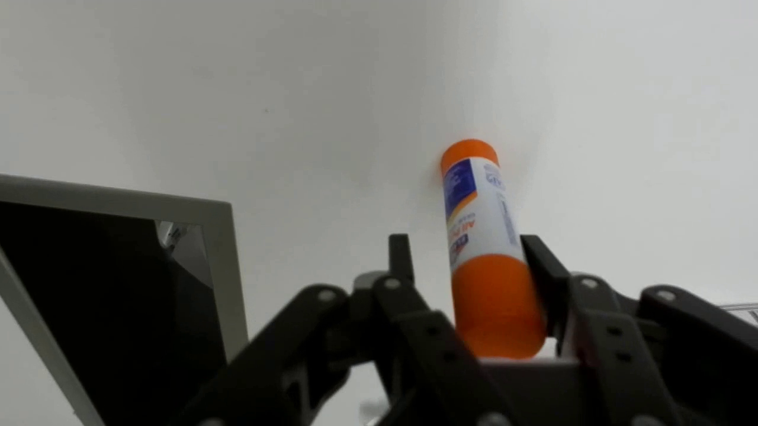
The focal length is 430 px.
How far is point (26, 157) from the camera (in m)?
0.22
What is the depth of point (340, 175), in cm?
21.9
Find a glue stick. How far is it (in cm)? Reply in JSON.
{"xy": [488, 237], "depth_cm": 15.2}
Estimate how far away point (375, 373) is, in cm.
32.8
